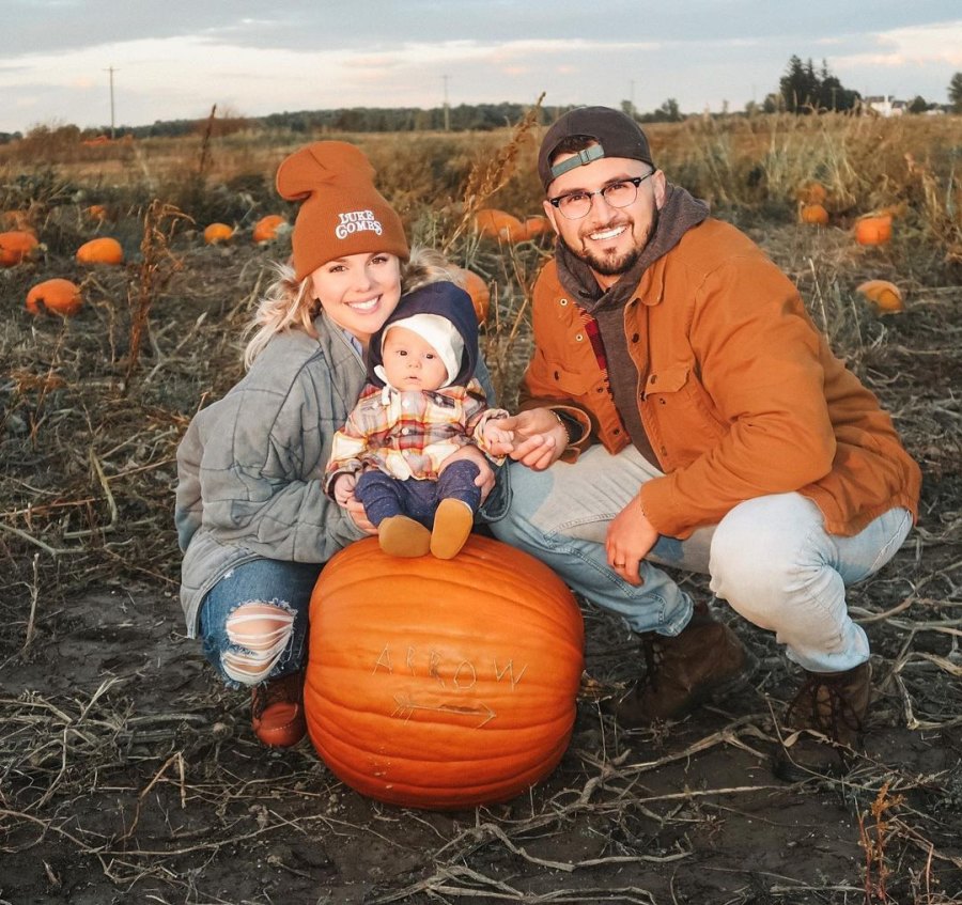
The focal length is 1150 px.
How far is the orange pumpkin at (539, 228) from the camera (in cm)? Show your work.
Endpoints: (524, 227), (551, 227)
True size: about 18.1 cm
Size in the image = 551 - 524 = 27 px
Distance from the camera = focal length * true size / size in the image = 1150 * 18.1 / 27 = 770.9 cm
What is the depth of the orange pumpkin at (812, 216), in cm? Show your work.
Endpoints: (798, 214), (828, 214)
True size: about 24.9 cm
Size in the image = 828 - 798 = 30 px
Distance from the camera = focal length * true size / size in the image = 1150 * 24.9 / 30 = 954.5 cm
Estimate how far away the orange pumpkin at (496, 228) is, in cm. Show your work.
Endpoints: (474, 220), (524, 232)
True size: about 32.5 cm
Size in the image = sqrt((524 - 474)^2 + (232 - 220)^2) = 51 px
Distance from the camera = focal length * true size / size in the image = 1150 * 32.5 / 51 = 732.8 cm
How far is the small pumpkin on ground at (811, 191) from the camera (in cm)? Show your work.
Endpoints: (797, 192), (828, 192)
True size: about 26.2 cm
Size in the image = 828 - 797 = 31 px
Distance from the camera = focal length * true size / size in the image = 1150 * 26.2 / 31 = 971.9 cm
